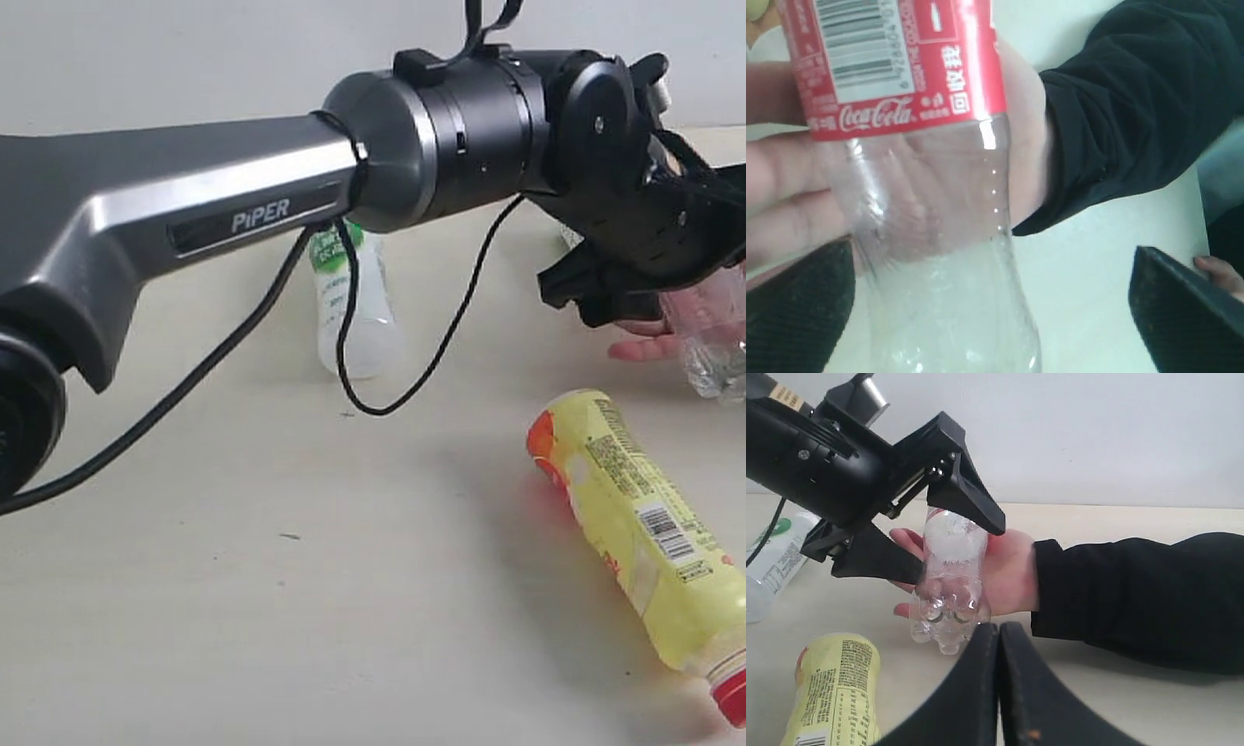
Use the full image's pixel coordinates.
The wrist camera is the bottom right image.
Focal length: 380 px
Forward gap along the gripper's pointing direction between gripper tips and the green-white label at 773,559? [cm] To be level with the green-white label at 773,559, the gripper must still advance 29.7 centimetres.
How far ahead along the tool axis is the yellow bottle at 827,691 from the TCP? [cm] The approach depth from the fingertips to the yellow bottle at 827,691 is about 11.4 centimetres.
For the gripper to line up with the yellow bottle at 827,691, what vertical move in the tool frame is needed? [cm] The TCP, moving up or down in the tool frame to center on the yellow bottle at 827,691, needs to go 11.4 centimetres down.
What's the left-right separation from the fingertips to the yellow bottle at 827,691? [cm] The off-center distance of the yellow bottle at 827,691 from the gripper centerline is 11.4 centimetres left.
How far should the hand move laterally to line up with the green-white label at 773,559? [cm] Laterally, the green-white label at 773,559 lies away from the gripper tips by 24.1 centimetres left.
